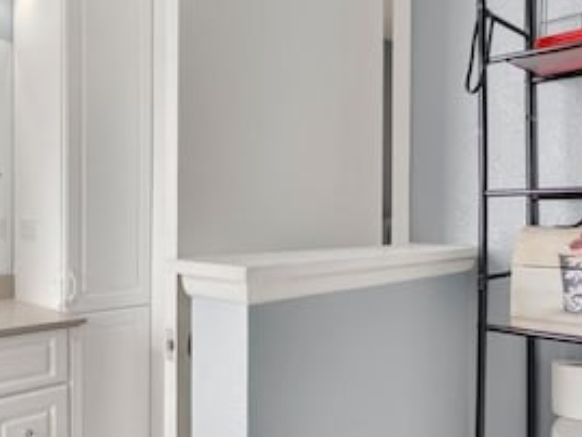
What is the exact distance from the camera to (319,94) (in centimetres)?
126

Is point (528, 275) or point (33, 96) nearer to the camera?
point (528, 275)

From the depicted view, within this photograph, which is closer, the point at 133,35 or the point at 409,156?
the point at 409,156

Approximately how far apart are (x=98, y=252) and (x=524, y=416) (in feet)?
4.91

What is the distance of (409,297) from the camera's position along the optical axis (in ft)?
3.92

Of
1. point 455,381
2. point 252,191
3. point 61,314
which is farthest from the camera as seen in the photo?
point 61,314

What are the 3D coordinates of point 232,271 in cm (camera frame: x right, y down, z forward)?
(-9, 8, 82)

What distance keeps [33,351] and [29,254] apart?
512 mm

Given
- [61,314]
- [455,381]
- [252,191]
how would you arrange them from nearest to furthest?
[252,191] < [455,381] < [61,314]

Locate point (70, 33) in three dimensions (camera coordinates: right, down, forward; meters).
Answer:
(-0.82, -0.68, 2.02)

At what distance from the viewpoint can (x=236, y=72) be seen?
1.07 metres

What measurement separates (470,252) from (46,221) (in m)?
1.52

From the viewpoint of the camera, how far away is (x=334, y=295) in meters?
0.99

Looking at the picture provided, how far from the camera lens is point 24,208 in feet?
7.19

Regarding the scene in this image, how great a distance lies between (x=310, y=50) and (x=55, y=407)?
4.77 ft

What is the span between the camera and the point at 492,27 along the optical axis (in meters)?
1.30

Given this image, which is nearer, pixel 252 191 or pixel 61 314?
pixel 252 191

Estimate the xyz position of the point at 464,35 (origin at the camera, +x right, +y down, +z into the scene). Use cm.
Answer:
(39, -42, 143)

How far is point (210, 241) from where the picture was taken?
1.01 m

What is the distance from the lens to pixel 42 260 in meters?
2.12

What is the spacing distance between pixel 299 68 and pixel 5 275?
1.66m

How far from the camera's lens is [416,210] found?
151cm

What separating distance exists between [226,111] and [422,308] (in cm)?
57
